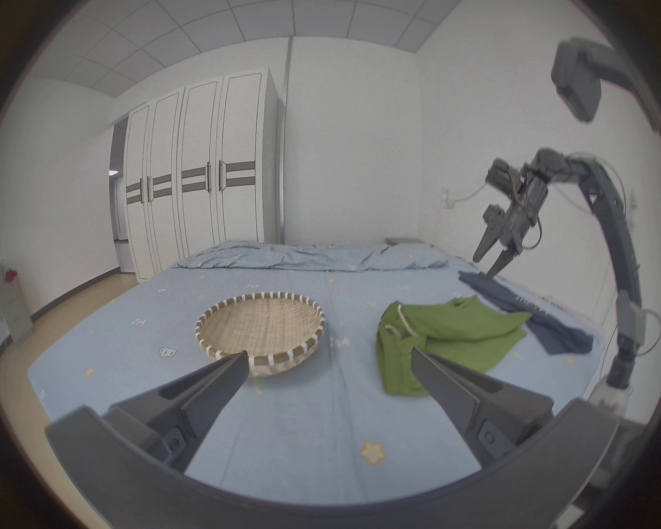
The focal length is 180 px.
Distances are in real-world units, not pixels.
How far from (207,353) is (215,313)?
164mm

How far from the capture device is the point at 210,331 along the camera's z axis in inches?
13.34

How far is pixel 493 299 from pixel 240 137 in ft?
6.051

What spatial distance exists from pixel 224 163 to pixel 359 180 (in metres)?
1.302

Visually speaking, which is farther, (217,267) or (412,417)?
(217,267)

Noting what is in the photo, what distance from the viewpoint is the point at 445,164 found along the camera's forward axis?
4.349ft

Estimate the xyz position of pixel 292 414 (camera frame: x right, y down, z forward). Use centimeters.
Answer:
(-6.0, 23.5, 22.7)

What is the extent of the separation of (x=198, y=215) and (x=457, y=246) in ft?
6.975

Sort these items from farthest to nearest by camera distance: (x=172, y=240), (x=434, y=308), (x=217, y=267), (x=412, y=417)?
(x=172, y=240)
(x=217, y=267)
(x=434, y=308)
(x=412, y=417)

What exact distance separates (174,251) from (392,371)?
187.9 cm

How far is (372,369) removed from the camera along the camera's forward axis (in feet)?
1.065

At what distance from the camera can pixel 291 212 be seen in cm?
182.0

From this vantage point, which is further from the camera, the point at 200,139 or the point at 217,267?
the point at 200,139

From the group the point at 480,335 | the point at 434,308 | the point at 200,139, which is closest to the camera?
the point at 480,335

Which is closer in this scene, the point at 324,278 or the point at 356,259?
the point at 324,278

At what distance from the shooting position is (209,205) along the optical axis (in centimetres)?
123.4

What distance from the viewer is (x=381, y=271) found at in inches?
34.88

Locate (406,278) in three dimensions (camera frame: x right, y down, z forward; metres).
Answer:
(0.362, 0.064, 0.810)

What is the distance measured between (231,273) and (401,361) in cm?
80.4

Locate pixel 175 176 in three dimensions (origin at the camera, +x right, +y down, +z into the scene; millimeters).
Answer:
(-1312, -749, 1116)

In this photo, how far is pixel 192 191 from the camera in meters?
1.179

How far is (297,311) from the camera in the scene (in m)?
0.473

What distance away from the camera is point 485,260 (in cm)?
94.2
